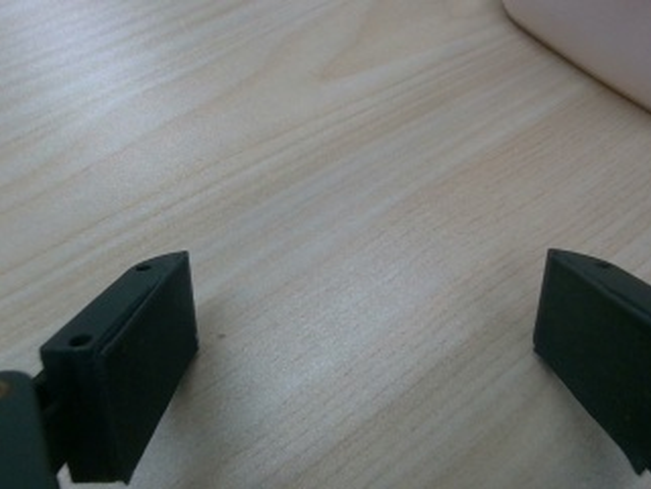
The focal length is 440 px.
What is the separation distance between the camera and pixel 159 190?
125 mm

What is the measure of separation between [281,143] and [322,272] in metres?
0.045

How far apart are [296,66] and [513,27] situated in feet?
0.272

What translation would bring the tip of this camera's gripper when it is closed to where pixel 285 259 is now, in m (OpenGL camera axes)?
(-0.021, 0.004, -0.001)

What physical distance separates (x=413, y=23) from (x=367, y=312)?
0.115 m

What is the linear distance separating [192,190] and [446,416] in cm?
8.8

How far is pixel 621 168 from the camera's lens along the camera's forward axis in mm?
130

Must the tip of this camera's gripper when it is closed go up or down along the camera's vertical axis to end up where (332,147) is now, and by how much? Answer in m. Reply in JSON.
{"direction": "up", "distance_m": 0.037}

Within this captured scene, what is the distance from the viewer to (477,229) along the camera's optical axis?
119 mm

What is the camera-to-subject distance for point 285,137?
135 millimetres

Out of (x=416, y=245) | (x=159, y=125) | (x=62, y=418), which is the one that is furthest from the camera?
(x=159, y=125)

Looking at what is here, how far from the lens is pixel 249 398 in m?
0.098

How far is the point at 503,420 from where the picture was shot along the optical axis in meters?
0.095

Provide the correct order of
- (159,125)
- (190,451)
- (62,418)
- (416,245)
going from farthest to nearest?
(159,125), (416,245), (190,451), (62,418)

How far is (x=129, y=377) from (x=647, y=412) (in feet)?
0.253

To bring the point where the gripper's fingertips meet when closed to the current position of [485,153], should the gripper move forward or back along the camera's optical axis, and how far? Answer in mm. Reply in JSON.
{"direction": "forward", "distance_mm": 19}

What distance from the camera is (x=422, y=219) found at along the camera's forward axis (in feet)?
0.396

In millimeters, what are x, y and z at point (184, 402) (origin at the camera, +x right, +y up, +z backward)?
(-31, -35, -98)

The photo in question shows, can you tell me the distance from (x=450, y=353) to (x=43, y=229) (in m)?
0.110

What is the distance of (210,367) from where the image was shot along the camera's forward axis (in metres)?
0.101

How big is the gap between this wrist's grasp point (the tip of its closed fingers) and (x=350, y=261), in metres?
0.006

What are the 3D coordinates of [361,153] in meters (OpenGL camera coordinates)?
(0.011, 0.027, -0.132)

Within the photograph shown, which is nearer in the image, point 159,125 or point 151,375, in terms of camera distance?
point 151,375

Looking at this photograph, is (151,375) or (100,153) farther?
(100,153)

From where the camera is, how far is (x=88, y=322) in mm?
63

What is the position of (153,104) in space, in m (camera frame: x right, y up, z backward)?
(-0.055, 0.045, -0.141)
